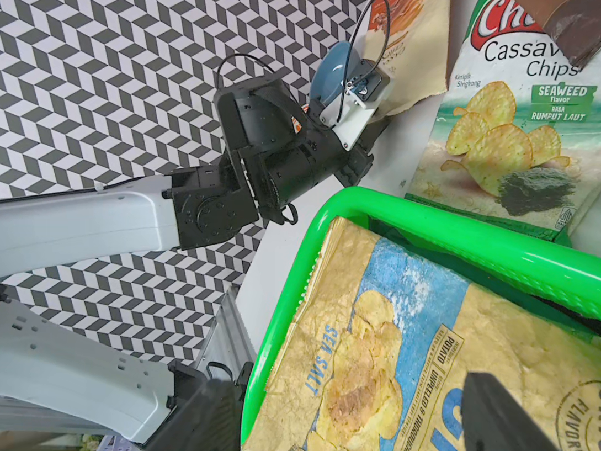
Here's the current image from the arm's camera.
[INFO] sideways offset of the green-white cassava bag near (x=529, y=105) from fingertips: right by 0.176 meters
[INFO] end effector to the green-white cassava bag near (x=529, y=105) axial: 0.253 meters
